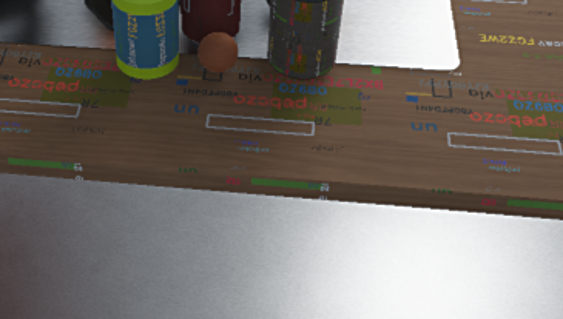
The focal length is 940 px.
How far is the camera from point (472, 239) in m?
1.740

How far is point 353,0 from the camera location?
109.9 centimetres

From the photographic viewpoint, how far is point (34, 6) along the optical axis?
1058 millimetres

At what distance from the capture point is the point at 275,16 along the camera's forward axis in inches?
37.64

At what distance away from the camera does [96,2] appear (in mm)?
1057
